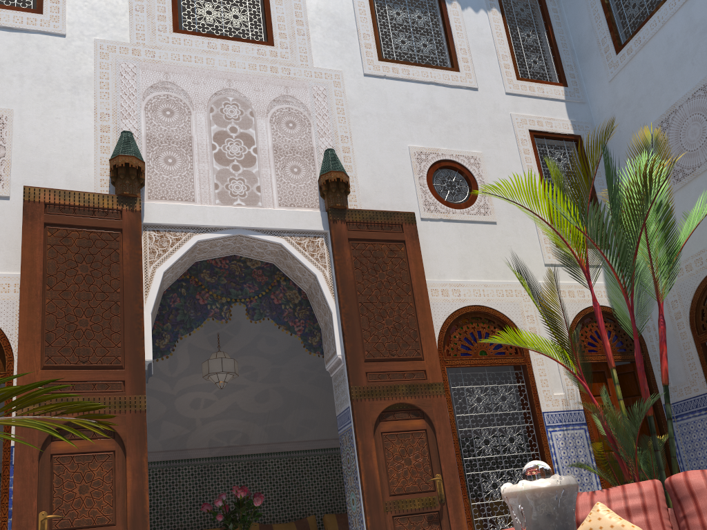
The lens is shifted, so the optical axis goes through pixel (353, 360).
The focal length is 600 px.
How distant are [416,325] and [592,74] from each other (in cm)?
277

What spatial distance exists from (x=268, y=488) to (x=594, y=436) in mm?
2853

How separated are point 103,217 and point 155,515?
279cm

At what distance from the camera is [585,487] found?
3.70 metres

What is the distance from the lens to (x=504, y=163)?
170 inches

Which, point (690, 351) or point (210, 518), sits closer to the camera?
point (690, 351)

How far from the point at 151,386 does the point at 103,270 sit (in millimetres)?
2396

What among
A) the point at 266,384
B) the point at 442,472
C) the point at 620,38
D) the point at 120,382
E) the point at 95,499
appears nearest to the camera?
the point at 95,499

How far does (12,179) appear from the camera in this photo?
10.6 ft

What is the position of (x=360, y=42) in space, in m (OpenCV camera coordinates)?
(0.05, -2.24, 4.26)

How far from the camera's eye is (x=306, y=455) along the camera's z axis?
18.4ft

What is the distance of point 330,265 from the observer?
364 centimetres

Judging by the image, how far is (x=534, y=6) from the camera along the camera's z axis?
515cm

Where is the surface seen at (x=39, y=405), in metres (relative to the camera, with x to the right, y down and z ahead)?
(-1.47, 0.21, 2.84)

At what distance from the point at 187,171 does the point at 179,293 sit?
0.72m

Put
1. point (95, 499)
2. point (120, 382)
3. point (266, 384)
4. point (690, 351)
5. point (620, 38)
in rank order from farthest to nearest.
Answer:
point (266, 384) > point (620, 38) > point (690, 351) > point (120, 382) > point (95, 499)

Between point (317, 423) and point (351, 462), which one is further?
point (317, 423)

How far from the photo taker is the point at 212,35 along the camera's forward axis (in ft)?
12.8

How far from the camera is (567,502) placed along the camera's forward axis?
2.74 feet

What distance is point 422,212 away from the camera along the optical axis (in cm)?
397

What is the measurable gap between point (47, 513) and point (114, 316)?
1002 millimetres

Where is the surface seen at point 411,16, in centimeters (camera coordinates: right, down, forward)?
(44, -258, 452)
